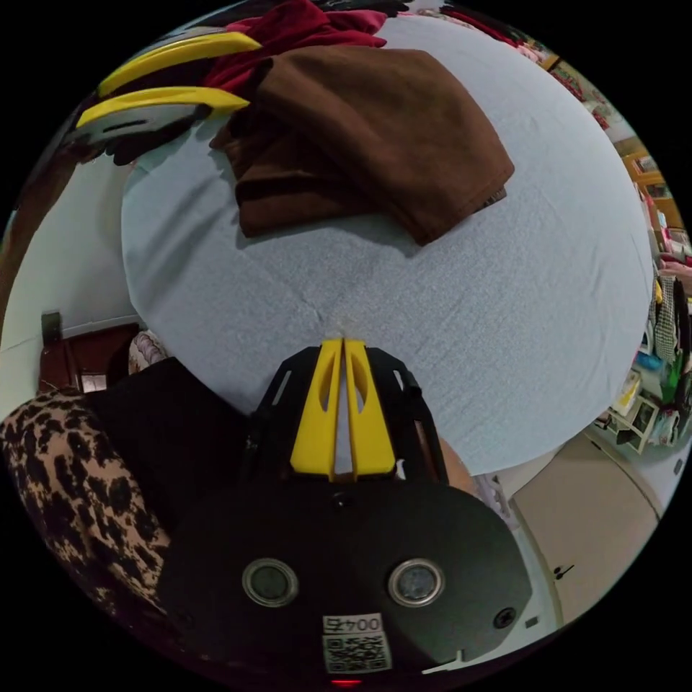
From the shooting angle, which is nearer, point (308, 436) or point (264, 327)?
point (308, 436)

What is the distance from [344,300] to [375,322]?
0.087ft

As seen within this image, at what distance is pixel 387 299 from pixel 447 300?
44 mm

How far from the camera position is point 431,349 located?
143 millimetres

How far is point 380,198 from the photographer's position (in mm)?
101

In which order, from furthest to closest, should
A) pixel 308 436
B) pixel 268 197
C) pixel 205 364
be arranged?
1. pixel 205 364
2. pixel 268 197
3. pixel 308 436

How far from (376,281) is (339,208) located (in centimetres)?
5.6

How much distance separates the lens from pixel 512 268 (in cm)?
12.0

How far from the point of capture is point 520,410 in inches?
5.88

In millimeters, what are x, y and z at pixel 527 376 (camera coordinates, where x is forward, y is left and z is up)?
(140, -166, -23)

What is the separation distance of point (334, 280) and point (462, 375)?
123mm

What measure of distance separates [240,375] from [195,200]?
17.6 cm

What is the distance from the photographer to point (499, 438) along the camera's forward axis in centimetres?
16.0

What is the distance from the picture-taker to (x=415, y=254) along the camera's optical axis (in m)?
0.13

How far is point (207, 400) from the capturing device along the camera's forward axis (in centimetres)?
16.6

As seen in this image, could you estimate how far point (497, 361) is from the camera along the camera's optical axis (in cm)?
14.0

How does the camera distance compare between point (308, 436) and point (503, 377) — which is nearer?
point (308, 436)

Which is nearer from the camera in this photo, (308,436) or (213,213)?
(308,436)

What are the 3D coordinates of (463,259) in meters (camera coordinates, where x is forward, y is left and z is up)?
(0.123, -0.084, 0.067)

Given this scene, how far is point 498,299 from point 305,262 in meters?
0.15

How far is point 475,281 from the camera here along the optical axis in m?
0.13

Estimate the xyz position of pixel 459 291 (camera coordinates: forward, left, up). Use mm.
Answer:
(130, -82, 44)

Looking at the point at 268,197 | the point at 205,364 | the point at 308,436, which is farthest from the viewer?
the point at 205,364
